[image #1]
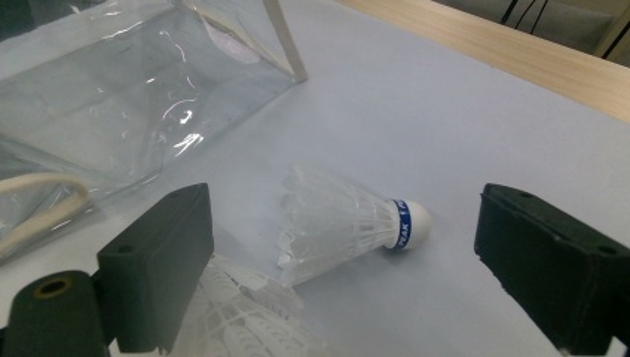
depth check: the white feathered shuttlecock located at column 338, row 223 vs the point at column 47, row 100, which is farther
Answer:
point at column 47, row 100
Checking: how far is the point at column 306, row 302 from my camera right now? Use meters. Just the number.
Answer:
0.166
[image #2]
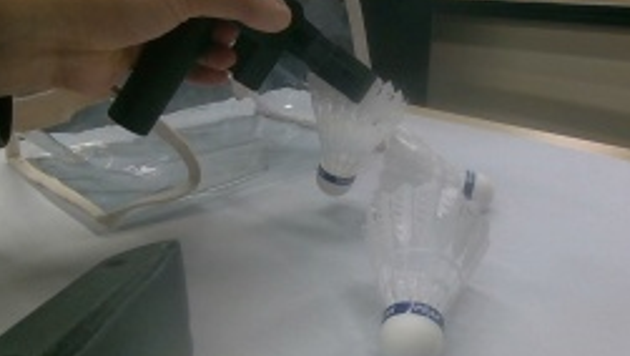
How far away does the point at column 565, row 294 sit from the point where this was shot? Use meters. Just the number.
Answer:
0.257
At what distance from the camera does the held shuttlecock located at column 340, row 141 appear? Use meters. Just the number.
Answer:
0.339
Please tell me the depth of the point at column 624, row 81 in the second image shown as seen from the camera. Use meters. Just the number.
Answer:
1.473
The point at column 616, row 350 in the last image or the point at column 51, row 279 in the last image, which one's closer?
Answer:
point at column 616, row 350 in the last image
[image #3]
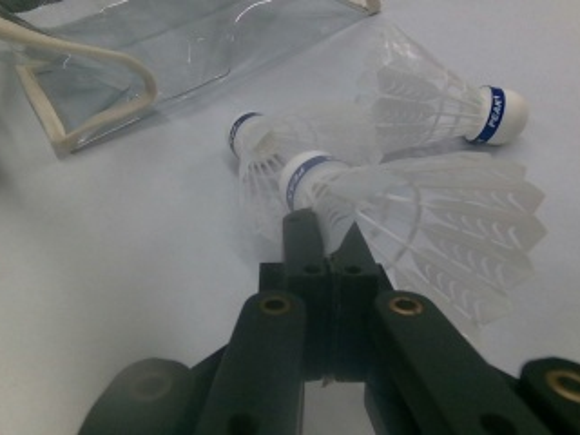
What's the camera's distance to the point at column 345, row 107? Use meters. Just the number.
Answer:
0.173
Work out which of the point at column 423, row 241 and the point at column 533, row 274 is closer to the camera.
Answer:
point at column 423, row 241
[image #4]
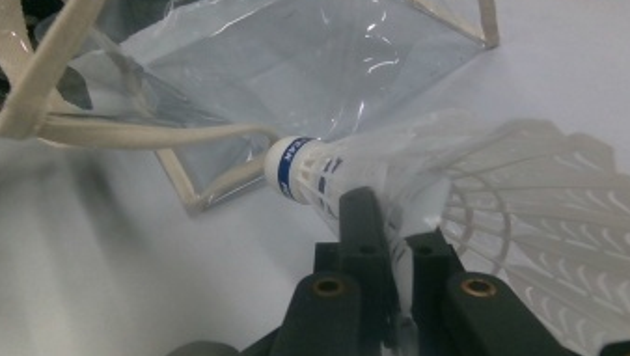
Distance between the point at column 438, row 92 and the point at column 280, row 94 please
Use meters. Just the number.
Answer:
0.118
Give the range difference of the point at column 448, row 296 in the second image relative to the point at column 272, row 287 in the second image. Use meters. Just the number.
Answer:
-0.065
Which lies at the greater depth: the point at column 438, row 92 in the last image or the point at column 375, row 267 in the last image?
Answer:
point at column 438, row 92 in the last image
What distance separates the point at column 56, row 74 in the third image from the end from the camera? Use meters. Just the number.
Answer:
0.277
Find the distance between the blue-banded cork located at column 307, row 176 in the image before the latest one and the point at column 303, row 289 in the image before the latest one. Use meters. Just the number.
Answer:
0.065
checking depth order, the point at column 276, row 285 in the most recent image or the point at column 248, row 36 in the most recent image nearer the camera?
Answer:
point at column 276, row 285 in the most recent image
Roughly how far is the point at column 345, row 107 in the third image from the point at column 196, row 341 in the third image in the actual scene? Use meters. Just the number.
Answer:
0.116
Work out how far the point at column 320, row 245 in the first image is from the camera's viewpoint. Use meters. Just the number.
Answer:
0.140
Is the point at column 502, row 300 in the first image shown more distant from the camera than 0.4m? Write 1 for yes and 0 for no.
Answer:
0
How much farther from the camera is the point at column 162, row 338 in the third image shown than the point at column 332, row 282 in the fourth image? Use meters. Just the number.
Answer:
0.082
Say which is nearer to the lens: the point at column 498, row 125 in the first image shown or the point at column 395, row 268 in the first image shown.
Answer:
point at column 395, row 268 in the first image shown
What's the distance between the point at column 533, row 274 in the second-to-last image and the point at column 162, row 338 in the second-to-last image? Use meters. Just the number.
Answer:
0.145
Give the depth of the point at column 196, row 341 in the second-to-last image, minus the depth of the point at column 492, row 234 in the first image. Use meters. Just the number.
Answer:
0.062
